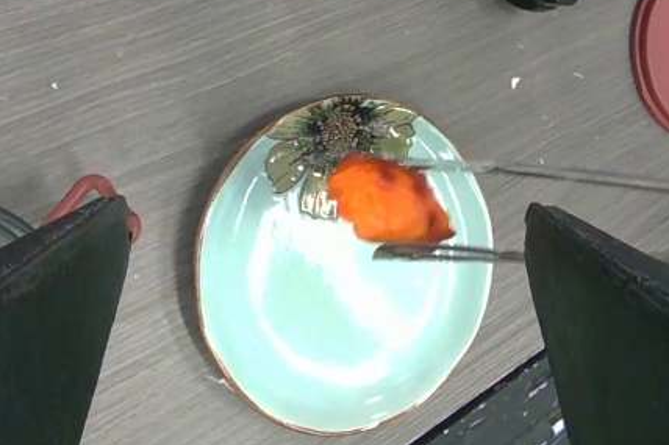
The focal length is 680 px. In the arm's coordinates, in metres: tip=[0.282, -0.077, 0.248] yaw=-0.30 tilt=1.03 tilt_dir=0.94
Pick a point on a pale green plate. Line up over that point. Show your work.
Pale green plate: pixel (338, 330)
Going straight down, the gripper lands at: (123, 194)
Offset right in the picture ≈ 0.128 m
Offset up in the picture ≈ -0.084 m
Picture right, in the arm's axes = (cos(yaw), sin(yaw)) = (cos(-0.30), sin(-0.30)) = (0.955, -0.296)
Picture up, in the arm's axes = (-sin(yaw), cos(yaw)) = (0.296, 0.955)
Move = offset right × picture right + offset up × picture up = 0.128 × (0.955, -0.296) + (-0.084) × (0.296, 0.955) = (0.097, -0.118) m
New position = tip + move = (0.282, -0.077) + (0.097, -0.118) = (0.379, -0.195) m
Distance to move = √(0.097² + (-0.118)²) = 0.153 m
Lined up before the move (within 0.02 m)? 0.153 ≥ 0.02, so no
